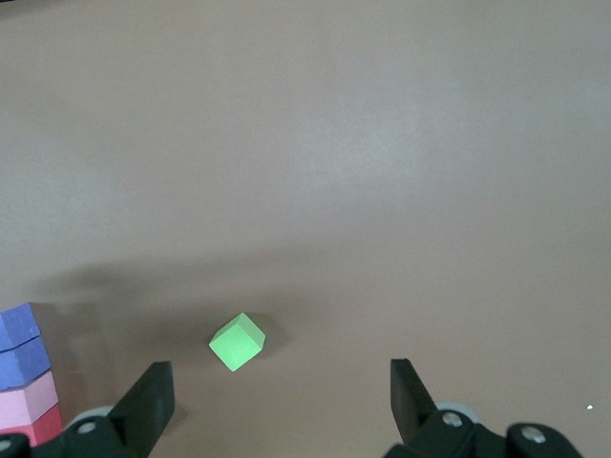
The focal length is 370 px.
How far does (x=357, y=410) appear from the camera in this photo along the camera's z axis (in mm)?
653

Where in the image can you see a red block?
(47,434)

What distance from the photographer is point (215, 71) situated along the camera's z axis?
595mm

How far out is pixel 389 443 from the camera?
659 mm

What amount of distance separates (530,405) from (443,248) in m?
0.329

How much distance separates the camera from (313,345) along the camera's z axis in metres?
0.641

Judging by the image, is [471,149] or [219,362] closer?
[471,149]

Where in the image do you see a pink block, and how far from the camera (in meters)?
(29,402), 0.591 meters

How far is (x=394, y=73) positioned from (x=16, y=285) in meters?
0.734

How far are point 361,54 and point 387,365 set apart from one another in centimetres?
52.5

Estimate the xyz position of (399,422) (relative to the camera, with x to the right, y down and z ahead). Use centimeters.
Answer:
(3.4, 7.1, 13.5)

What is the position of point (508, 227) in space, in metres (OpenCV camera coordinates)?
(0.337, -0.005, 0.617)

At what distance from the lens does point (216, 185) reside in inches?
24.14

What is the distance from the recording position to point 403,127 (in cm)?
60.2

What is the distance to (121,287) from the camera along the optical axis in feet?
2.074

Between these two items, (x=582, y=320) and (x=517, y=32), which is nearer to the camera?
(x=517, y=32)

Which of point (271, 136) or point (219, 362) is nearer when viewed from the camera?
point (271, 136)

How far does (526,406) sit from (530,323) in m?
0.153

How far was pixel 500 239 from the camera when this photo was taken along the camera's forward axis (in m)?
0.619
